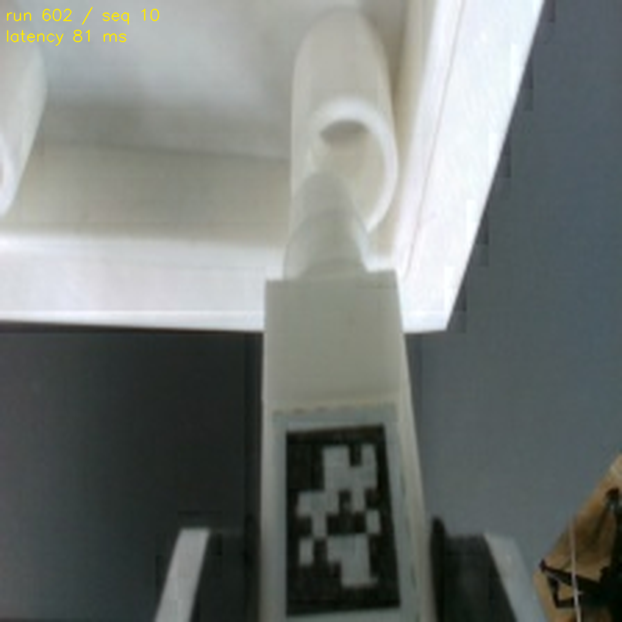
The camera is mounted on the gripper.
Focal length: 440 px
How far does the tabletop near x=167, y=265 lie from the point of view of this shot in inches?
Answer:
roughly 5.9 in
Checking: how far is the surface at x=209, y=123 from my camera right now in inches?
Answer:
roughly 6.1 in
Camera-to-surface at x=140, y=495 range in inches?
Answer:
roughly 11.3 in
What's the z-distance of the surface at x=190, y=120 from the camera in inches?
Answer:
roughly 6.1 in
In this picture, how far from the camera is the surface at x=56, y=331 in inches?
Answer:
roughly 8.3 in
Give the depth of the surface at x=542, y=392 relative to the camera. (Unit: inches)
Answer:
roughly 9.7 in
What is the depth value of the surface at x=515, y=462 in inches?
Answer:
roughly 11.2 in
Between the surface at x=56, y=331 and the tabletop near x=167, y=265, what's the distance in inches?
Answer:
roughly 3.8 in
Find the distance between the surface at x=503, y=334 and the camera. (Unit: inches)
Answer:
roughly 8.8 in
